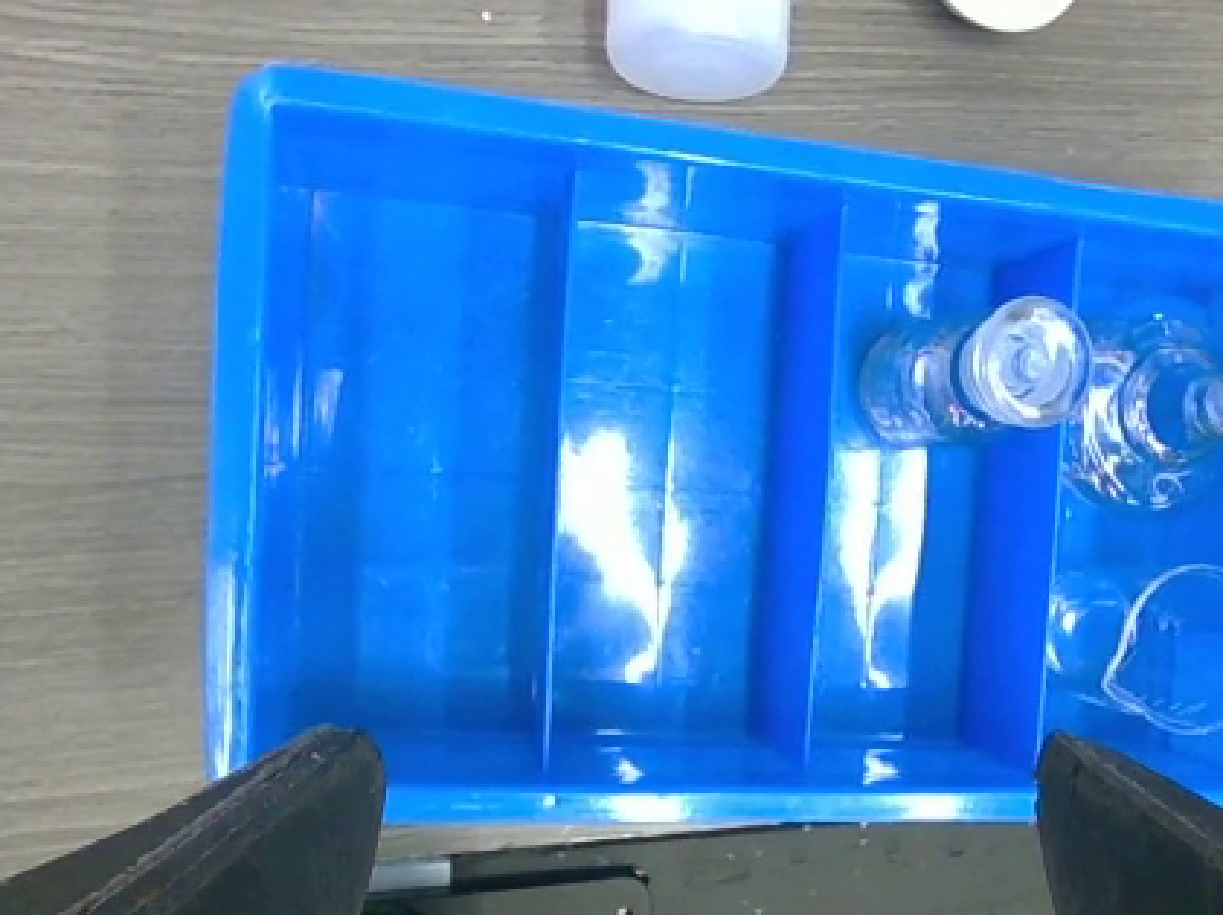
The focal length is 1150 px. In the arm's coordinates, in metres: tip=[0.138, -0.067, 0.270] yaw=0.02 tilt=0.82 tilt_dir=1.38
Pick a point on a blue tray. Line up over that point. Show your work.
Blue tray: pixel (649, 469)
Spot straight below the gripper: (557, 618)
Offset right in the picture ≈ 0.036 m
Offset up in the picture ≈ 0.049 m
Picture right, in the arm's axes = (cos(yaw), sin(yaw)) = (cos(0.02), sin(0.02)) = (1.000, 0.020)
Picture up, in the arm's axes = (-sin(yaw), cos(yaw)) = (-0.020, 1.000)
Move = offset right * picture right + offset up * picture up = 0.036 * (1.000, 0.020) + 0.049 * (-0.020, 1.000) = (0.035, 0.050) m
New position = tip + move = (0.138, -0.067) + (0.035, 0.050) = (0.173, -0.017) m
Distance to move = sqrt(0.035^2 + 0.050^2) = 0.061 m
Lined up before the move (within 0.02 m)? 0.061 >= 0.02, so no
